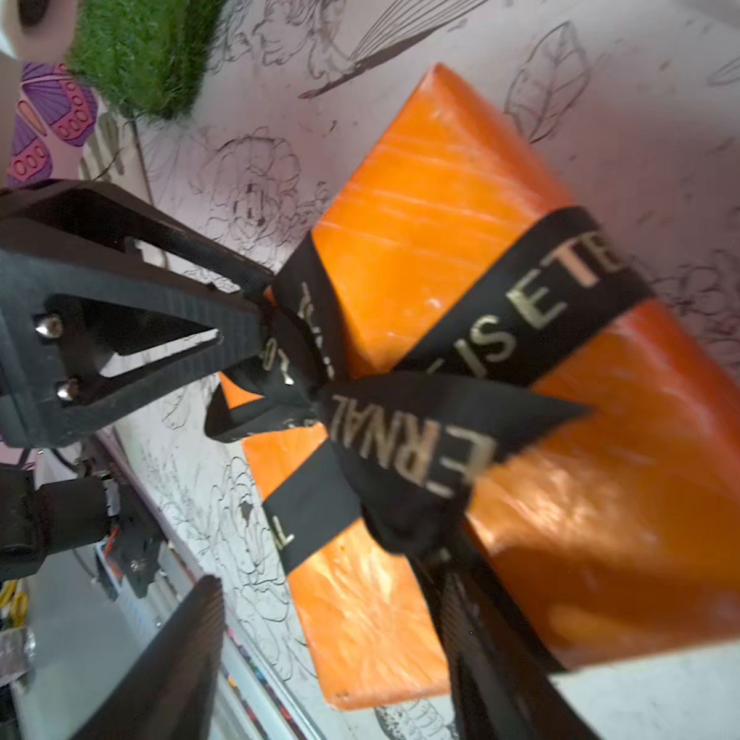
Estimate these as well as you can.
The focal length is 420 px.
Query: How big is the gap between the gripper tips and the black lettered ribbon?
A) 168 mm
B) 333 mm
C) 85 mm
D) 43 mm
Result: D
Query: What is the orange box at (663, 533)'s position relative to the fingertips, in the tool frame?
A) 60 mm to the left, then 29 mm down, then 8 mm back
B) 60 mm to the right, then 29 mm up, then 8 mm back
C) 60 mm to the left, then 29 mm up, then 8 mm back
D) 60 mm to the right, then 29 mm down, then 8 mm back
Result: B
